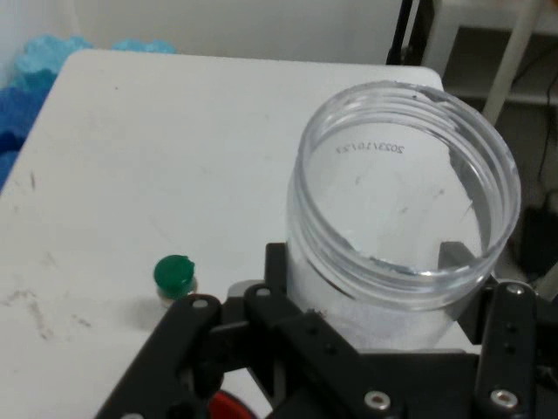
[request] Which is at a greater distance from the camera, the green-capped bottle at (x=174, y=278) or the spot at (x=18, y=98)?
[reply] spot at (x=18, y=98)
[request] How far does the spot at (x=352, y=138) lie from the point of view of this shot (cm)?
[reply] 17.9
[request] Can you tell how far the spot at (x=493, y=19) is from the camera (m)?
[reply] 1.174
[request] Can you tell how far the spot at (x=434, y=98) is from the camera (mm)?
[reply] 173
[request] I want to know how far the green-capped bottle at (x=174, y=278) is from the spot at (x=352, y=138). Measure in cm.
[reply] 33.4
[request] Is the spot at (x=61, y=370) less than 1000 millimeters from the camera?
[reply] yep
